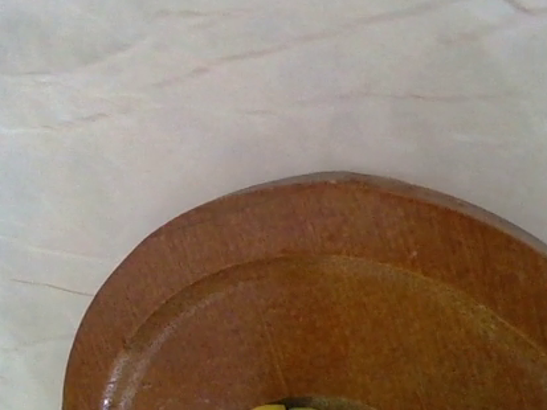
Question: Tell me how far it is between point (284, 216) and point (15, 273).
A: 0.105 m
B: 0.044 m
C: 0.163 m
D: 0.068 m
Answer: D

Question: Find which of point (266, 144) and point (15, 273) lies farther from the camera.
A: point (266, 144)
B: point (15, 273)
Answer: B

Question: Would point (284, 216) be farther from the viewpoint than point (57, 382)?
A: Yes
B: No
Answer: B

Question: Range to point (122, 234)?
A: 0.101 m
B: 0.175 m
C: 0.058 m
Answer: A

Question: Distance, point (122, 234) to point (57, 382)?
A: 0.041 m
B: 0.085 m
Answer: A

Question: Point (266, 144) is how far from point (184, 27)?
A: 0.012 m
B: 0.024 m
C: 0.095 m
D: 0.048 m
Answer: B

